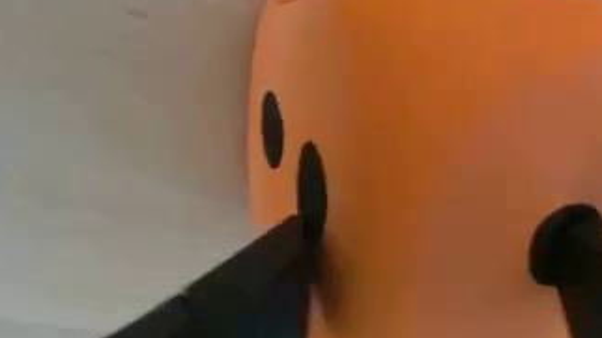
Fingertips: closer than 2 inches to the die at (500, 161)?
Yes
